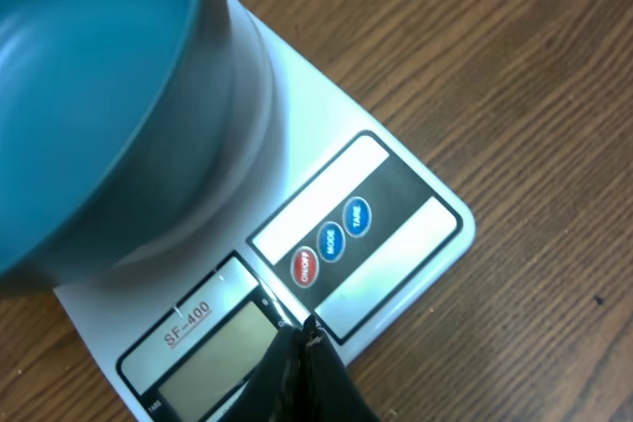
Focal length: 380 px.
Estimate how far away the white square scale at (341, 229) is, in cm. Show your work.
Actual span ≈ 15.1 cm
Opposite edges: (118, 391), (362, 109)
Apparent span = √((362 − 118)² + (391 − 109)²) = 373 px
Distance from the camera = focal length × actual span ÷ apparent span = 380 × 15.1 ÷ 373 = 15.4 cm
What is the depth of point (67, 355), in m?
0.180
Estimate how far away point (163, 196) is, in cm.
11.0
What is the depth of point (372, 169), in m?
0.154
